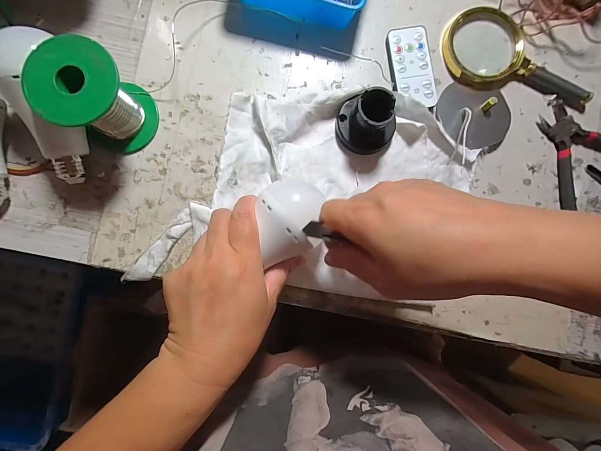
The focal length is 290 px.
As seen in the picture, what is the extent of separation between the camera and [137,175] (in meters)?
0.280

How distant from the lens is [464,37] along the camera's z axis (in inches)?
11.92

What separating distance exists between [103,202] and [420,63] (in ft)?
1.132

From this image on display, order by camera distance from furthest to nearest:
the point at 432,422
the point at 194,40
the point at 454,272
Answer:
the point at 194,40, the point at 432,422, the point at 454,272

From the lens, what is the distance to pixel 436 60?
11.83 inches

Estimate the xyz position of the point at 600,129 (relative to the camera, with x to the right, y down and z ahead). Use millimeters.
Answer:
(323, -103, 309)

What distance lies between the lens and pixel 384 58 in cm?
29.7

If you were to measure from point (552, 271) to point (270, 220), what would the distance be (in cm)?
16.6

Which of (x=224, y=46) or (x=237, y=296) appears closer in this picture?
(x=237, y=296)

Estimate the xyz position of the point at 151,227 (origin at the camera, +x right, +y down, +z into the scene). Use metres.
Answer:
(-0.144, 0.002, 0.278)

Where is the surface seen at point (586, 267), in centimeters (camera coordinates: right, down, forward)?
(12.2, 1.8, 12.3)

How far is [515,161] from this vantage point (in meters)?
0.299

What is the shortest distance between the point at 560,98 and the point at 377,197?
28.3cm

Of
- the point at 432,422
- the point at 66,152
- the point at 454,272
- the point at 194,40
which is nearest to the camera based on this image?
the point at 454,272

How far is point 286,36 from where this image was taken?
0.295m

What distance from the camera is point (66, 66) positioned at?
0.214 m

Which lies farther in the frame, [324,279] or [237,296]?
[324,279]

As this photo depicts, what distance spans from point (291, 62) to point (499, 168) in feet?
0.792

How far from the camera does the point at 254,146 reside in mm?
279

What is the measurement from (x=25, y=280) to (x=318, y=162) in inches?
46.18

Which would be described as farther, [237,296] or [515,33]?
[515,33]

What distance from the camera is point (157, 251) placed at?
0.906ft

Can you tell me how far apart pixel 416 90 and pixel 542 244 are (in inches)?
8.58
